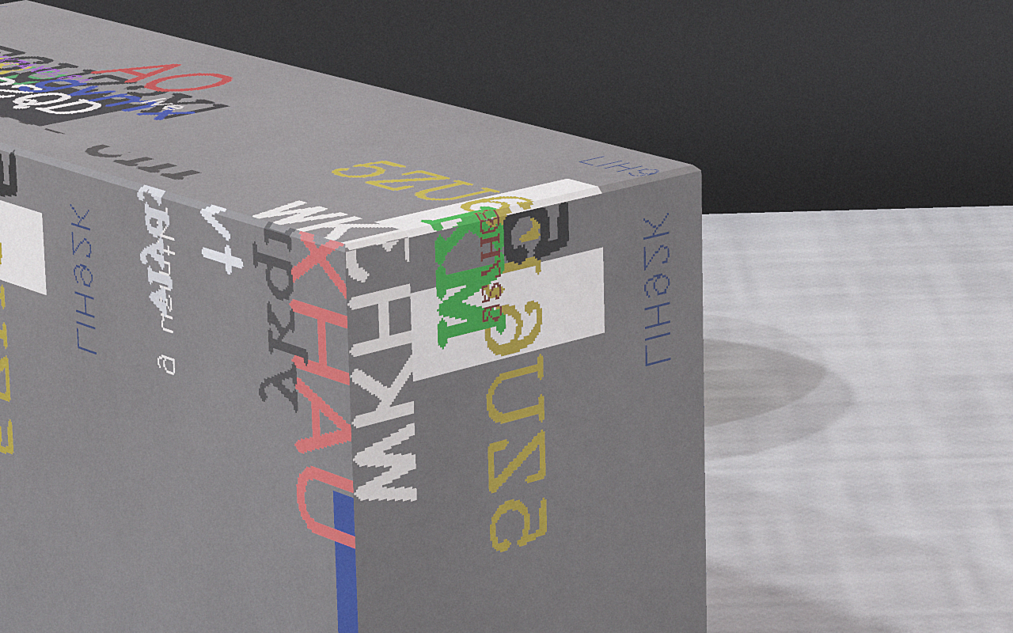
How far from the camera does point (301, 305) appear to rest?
1.821 ft

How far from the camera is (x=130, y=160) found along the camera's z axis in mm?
594

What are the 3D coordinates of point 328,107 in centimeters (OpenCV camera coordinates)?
(-2.6, -3.1, 62.3)

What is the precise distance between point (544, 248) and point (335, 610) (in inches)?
2.20

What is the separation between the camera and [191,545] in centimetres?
58.6

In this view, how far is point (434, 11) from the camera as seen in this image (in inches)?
38.34

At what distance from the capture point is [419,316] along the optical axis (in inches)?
21.88

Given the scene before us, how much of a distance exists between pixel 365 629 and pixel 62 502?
0.228ft

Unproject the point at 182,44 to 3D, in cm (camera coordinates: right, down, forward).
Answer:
(-5.1, -4.3, 66.8)

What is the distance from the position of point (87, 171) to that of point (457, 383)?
65mm

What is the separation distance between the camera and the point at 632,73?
97.9 centimetres

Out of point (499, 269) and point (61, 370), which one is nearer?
point (499, 269)

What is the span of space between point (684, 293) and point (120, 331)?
79mm

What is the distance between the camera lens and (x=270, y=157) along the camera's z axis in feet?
1.948

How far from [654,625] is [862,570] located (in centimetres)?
12.3

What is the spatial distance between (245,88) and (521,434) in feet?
0.302

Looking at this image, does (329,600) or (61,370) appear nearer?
(329,600)

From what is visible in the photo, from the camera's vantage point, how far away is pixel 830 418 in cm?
79.5

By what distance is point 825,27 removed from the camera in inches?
38.45

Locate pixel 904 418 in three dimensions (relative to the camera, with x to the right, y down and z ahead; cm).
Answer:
(7.5, 1.9, 79.4)
